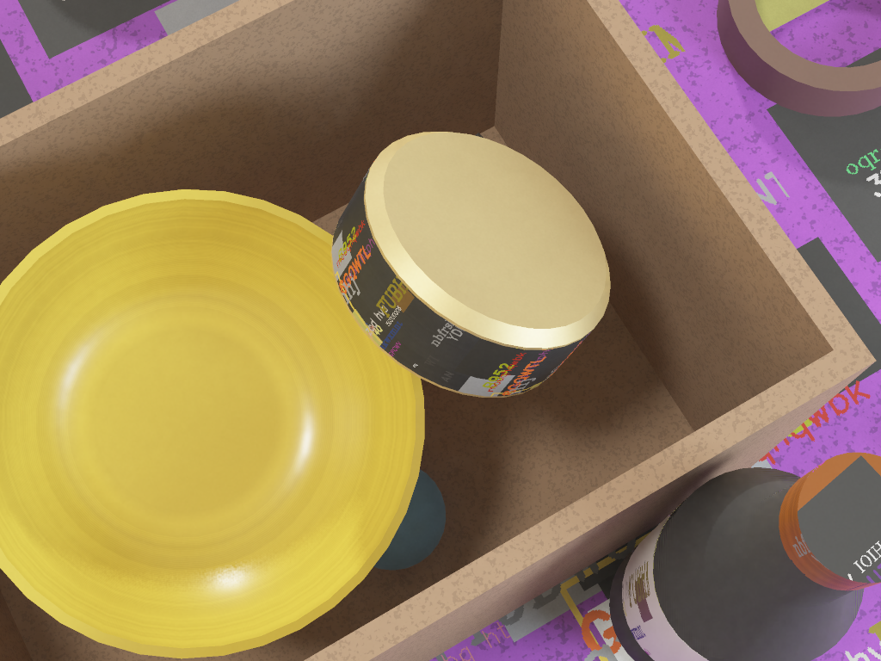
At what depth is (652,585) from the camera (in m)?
0.393

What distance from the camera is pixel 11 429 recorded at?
1.221 ft

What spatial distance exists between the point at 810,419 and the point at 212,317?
0.264 metres

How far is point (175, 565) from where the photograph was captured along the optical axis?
39.3cm

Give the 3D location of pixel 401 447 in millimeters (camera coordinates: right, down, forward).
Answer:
(-13, 38, 396)

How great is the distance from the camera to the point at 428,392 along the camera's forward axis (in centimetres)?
52.6

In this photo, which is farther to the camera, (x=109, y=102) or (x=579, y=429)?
(x=579, y=429)

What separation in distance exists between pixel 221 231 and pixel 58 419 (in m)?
0.079

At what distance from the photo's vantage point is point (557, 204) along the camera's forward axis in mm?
394

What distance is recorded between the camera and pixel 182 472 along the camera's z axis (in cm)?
40.2

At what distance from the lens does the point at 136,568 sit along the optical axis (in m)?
0.386

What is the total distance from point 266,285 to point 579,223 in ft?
0.344

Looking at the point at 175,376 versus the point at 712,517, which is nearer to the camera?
the point at 712,517

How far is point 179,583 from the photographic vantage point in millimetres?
389

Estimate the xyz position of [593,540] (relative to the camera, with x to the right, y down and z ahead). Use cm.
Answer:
(4.8, 6.6, 38.4)

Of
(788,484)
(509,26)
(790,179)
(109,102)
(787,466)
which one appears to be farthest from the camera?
(790,179)

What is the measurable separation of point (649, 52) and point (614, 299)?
0.160m
